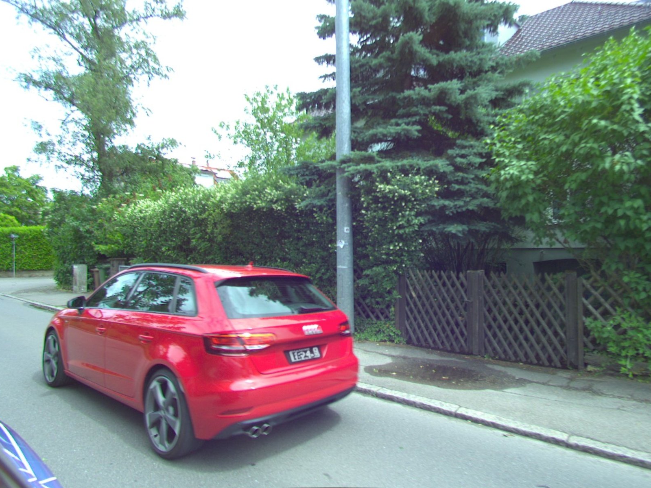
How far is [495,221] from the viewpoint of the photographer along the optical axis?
6.70m

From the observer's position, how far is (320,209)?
7.79m

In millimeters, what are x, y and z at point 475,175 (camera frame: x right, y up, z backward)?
(2482, 1106, -6624)

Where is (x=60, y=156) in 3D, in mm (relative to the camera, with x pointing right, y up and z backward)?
(-11759, 3786, -18415)

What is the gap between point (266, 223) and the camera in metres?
8.75

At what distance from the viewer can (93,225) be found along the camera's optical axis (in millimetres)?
15857

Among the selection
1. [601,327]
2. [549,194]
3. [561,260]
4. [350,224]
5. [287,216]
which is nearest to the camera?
[549,194]

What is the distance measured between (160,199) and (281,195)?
20.6 ft

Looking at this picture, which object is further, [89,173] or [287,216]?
[89,173]

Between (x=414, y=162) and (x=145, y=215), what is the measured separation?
31.1ft

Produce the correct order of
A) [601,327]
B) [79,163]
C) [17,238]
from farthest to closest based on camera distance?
[17,238], [79,163], [601,327]

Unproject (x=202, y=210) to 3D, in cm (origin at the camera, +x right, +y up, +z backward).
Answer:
(-311, 83, -1038)

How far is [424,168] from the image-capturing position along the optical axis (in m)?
6.70

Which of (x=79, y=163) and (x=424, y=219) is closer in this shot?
(x=424, y=219)

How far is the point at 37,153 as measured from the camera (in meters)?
18.0

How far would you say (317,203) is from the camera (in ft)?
25.7

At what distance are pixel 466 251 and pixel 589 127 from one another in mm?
5861

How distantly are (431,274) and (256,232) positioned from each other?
4.37 metres

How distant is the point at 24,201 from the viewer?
47.1m

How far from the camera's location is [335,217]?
742 centimetres

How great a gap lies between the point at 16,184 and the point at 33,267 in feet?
91.1

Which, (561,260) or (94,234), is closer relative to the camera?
(561,260)

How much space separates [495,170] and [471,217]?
3.21 ft
